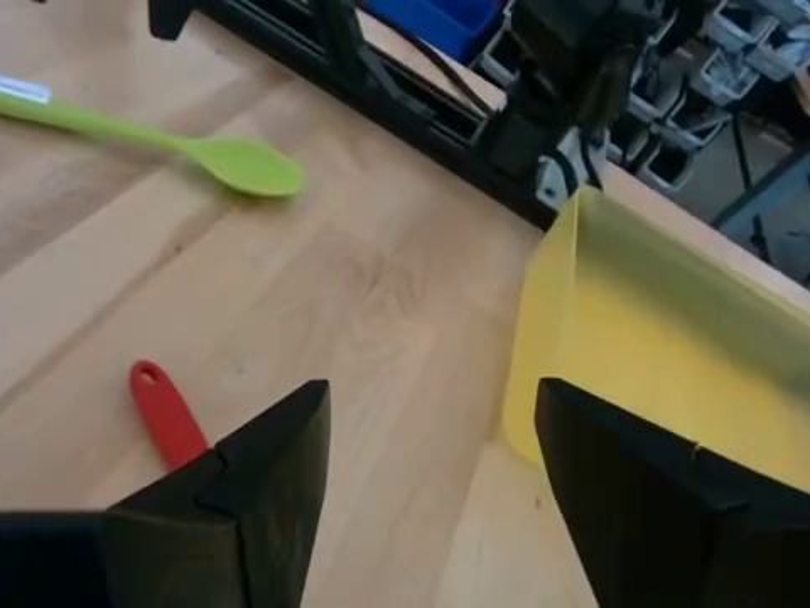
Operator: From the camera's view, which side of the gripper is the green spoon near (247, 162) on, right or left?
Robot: Left.
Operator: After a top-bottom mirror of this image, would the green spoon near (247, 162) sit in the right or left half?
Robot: Left.
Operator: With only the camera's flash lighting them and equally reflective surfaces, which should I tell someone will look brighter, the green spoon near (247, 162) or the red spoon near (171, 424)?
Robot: The red spoon.
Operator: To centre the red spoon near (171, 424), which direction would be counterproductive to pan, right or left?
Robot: Right.
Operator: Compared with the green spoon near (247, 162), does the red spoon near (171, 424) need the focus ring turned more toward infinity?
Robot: No.
